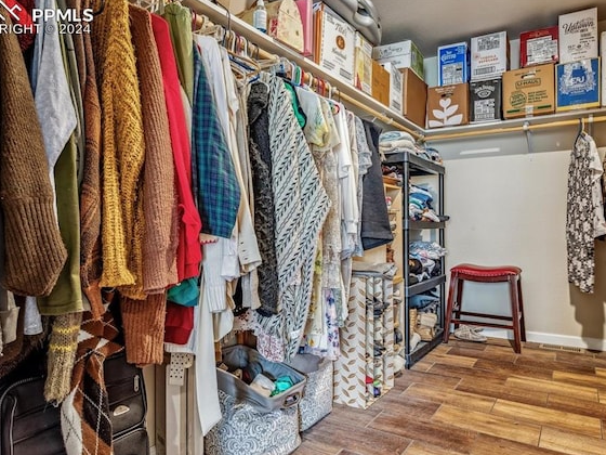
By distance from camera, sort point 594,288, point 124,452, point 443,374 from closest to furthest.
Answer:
point 124,452 < point 443,374 < point 594,288

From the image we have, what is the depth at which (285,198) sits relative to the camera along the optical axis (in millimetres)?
1422

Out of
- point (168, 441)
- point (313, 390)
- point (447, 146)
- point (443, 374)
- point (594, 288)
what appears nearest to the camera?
point (168, 441)

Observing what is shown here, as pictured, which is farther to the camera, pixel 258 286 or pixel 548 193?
pixel 548 193

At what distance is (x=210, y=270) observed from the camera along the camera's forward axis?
1.22m

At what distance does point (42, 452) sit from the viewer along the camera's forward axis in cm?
98

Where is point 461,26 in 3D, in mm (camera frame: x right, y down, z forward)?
(1142, -1447, 3075)

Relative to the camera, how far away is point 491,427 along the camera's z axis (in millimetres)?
1893

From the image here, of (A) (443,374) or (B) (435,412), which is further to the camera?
(A) (443,374)

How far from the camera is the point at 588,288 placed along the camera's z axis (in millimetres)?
2833

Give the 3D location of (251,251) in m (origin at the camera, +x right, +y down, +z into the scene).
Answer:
(-0.15, 0.07, 1.27)

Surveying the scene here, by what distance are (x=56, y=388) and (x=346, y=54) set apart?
2068 mm

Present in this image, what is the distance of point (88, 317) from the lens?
3.49ft

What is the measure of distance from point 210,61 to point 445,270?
9.73 feet

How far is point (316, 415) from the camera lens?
1.92 metres

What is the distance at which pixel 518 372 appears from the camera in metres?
2.60

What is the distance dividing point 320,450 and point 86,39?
1600 millimetres

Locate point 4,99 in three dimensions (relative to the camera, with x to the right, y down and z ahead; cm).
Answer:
(-53, -23, 76)

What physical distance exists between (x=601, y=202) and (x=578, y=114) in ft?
2.06

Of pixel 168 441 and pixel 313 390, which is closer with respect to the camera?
pixel 168 441

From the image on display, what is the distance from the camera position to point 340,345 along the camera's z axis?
7.09 feet

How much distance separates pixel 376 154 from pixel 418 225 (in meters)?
0.98

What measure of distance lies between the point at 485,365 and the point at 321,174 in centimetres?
185
